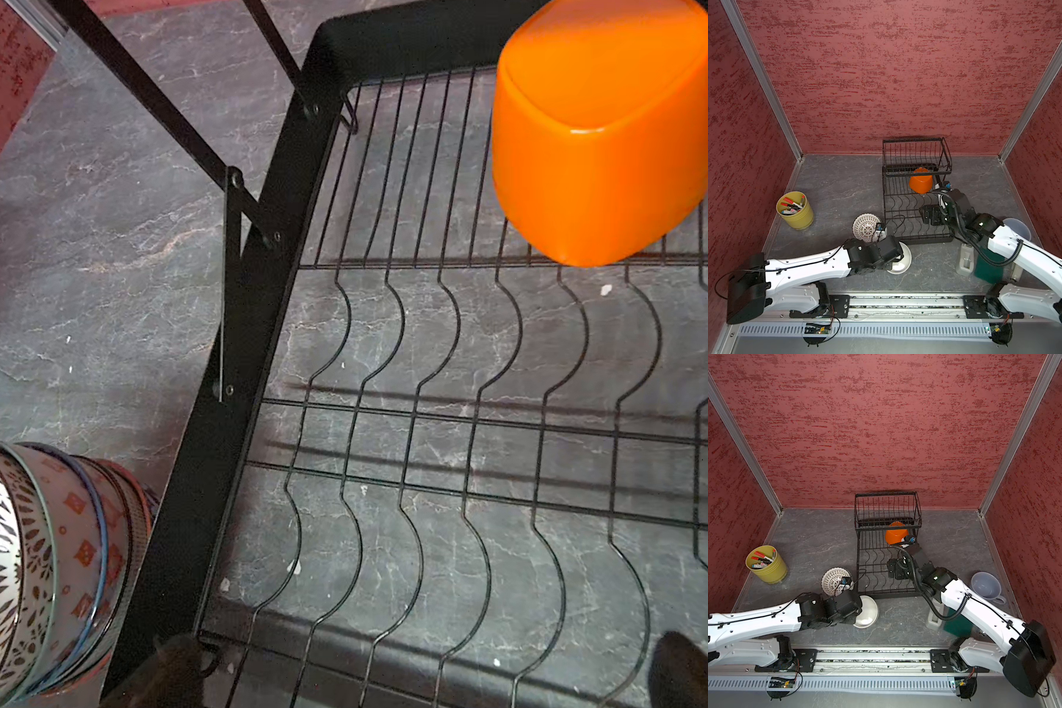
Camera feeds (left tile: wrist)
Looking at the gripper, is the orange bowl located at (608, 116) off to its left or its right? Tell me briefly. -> Right, as far as I can tell.
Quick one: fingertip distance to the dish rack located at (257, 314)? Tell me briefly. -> approx 9.7 inches
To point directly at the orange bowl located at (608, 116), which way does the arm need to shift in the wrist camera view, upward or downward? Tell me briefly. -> Up from the camera's view.
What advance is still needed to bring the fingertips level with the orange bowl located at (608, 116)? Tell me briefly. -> Around 6.8 inches to go.
